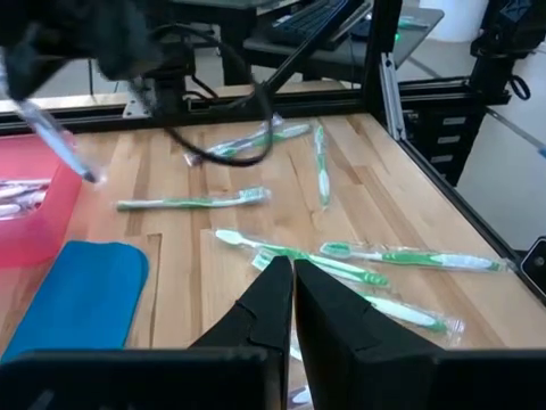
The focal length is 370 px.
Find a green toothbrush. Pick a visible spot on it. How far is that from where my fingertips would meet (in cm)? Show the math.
Where the fingertips would meet: at (292, 273), depth: about 11.0 cm
Green toothbrush: at (339, 249), depth: about 39.5 cm
Ahead = object depth - fingertip depth = 39.5 - 11.0 = 28.5 cm
Right of the fingertips: about 7.7 cm
Down from the fingertips: about 2.5 cm
Total distance = sqrt(ahead^2 + right^2 + down^2) = sqrt(28.5^2 + 7.7^2 + 2.5^2) = 29.6 cm
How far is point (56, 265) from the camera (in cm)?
38.3
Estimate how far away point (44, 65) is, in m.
0.303
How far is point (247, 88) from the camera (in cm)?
76.8
